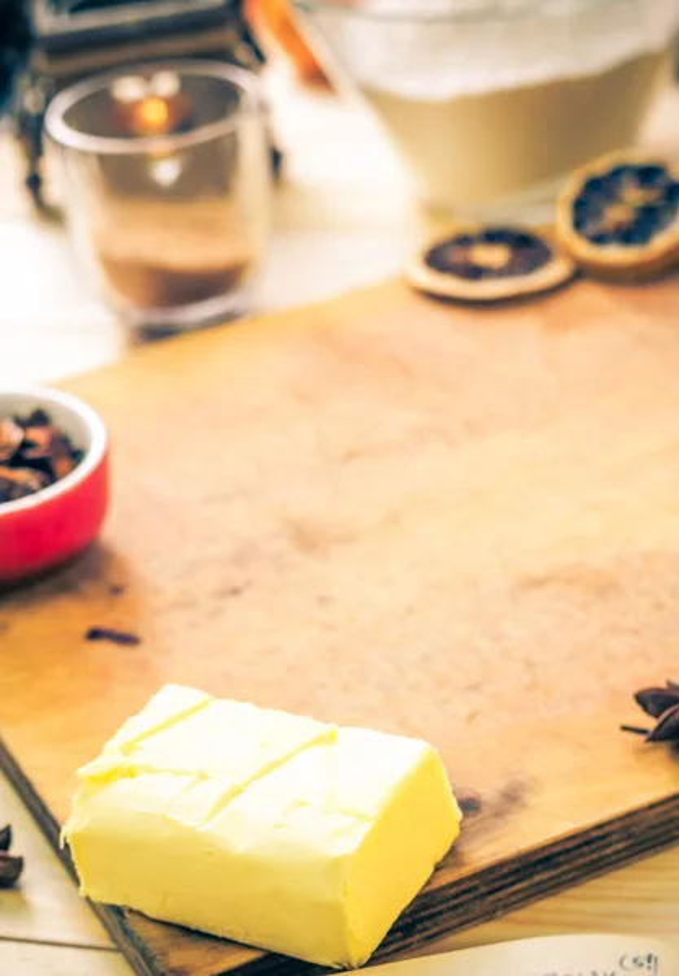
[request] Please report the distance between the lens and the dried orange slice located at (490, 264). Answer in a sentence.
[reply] The distance between the lens and the dried orange slice located at (490, 264) is 31.6 inches.
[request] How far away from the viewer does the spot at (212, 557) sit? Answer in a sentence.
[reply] Relative to the camera, the spot at (212, 557) sits at a depth of 26.8 inches.
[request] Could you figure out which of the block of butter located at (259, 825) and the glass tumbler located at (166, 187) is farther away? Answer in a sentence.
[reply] Given the block of butter located at (259, 825) and the glass tumbler located at (166, 187), the farther one from the lens is the glass tumbler.
